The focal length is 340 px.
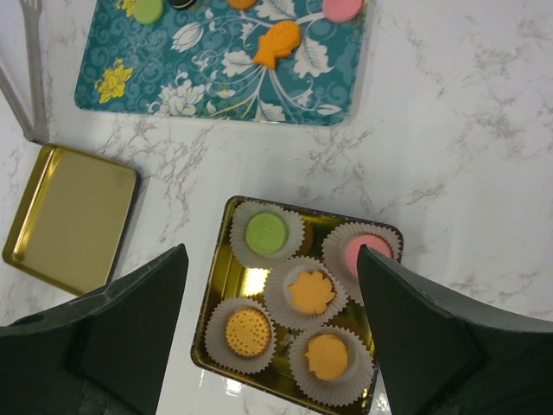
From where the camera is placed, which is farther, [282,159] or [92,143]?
[92,143]

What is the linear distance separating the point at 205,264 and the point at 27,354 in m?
0.341

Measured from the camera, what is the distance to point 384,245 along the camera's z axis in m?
0.323

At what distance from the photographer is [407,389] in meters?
0.096

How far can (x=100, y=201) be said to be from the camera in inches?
17.28

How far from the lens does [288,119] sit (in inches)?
15.07

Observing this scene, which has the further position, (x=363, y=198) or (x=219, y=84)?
(x=219, y=84)

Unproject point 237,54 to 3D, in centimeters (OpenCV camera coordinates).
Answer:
(-4.6, -18.8, 41.1)

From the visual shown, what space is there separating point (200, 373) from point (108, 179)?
0.876 feet

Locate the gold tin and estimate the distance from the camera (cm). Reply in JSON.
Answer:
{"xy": [212, 285], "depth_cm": 33.4}

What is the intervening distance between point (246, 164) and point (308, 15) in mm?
189

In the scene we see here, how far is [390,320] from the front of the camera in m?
0.108

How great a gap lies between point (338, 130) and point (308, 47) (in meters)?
0.105

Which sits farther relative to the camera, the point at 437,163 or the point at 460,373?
the point at 437,163

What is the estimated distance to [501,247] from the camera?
311 millimetres

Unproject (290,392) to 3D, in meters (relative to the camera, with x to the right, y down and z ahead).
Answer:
(0.015, 0.169, 0.308)

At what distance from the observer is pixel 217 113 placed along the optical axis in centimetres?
40.9

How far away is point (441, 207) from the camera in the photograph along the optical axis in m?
0.330
